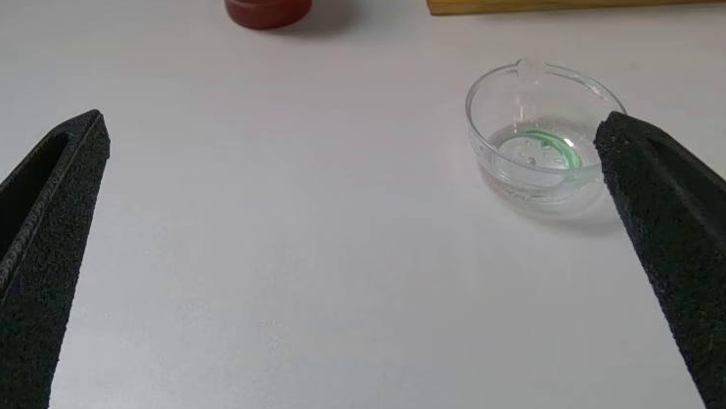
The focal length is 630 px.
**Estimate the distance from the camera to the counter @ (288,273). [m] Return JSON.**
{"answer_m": 0.338}

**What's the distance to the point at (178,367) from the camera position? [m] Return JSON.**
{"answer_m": 0.304}

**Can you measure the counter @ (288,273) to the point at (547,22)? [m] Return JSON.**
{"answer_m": 0.295}

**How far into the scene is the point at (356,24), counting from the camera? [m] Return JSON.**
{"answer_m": 0.481}

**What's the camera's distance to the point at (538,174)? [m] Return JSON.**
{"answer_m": 0.360}

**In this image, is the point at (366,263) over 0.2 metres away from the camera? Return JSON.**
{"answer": true}

